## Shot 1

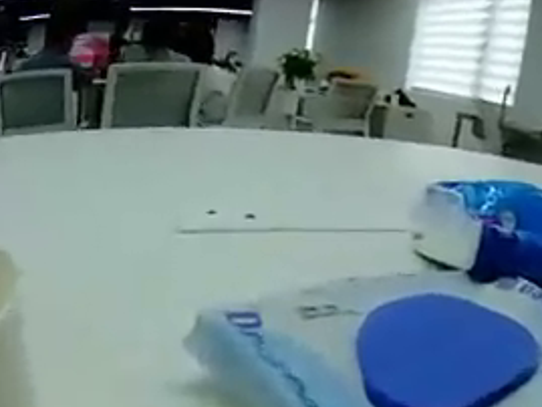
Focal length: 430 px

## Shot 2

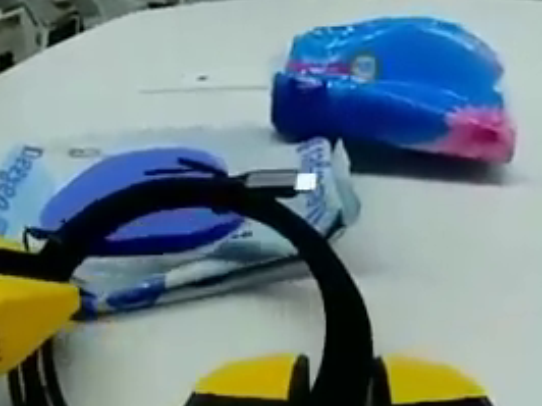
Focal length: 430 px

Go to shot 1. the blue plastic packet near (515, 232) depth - 256 millimetres
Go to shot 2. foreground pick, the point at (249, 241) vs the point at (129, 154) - The point at (249, 241)
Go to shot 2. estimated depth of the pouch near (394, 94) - 215 millimetres
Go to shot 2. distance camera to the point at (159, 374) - 144 millimetres
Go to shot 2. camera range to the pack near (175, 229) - 190 millimetres
